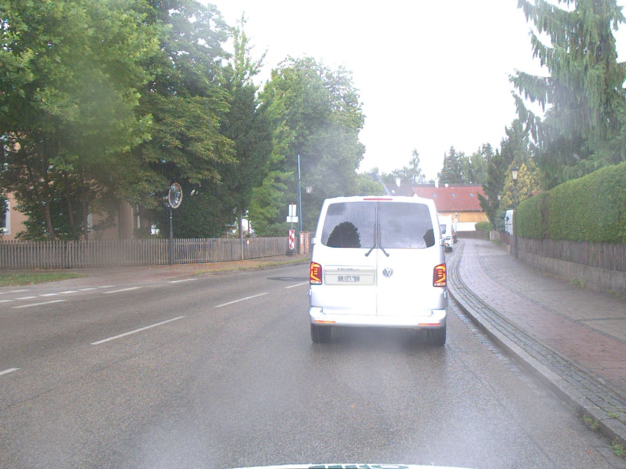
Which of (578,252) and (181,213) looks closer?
(578,252)

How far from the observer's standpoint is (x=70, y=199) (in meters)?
24.2

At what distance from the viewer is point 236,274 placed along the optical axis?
2214 cm

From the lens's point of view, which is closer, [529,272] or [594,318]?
[594,318]

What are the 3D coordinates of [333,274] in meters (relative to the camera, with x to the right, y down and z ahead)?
(0.26, 0.49, 7.98)

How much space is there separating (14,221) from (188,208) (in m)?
9.59

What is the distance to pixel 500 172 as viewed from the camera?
60042 millimetres

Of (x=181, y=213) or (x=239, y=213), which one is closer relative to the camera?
(x=181, y=213)

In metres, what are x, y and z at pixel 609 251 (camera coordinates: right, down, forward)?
(6.49, 0.36, 13.70)

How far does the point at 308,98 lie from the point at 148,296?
34660 millimetres

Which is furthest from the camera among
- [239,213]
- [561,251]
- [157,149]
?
[239,213]

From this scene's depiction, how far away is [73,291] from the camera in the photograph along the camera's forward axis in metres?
16.1

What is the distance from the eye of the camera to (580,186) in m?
15.8

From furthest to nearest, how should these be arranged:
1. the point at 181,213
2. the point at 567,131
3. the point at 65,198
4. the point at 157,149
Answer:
the point at 181,213 > the point at 65,198 > the point at 157,149 > the point at 567,131

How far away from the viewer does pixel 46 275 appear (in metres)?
20.7

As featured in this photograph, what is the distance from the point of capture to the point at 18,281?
60.5 ft

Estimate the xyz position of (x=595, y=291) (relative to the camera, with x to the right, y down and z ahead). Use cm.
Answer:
(622, 119, 1381)

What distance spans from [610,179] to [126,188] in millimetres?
15521

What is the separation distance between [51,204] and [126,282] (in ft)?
26.0

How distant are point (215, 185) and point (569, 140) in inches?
552

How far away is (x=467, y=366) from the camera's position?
7.41m

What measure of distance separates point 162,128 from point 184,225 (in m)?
5.38

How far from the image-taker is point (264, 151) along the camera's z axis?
90.3 ft
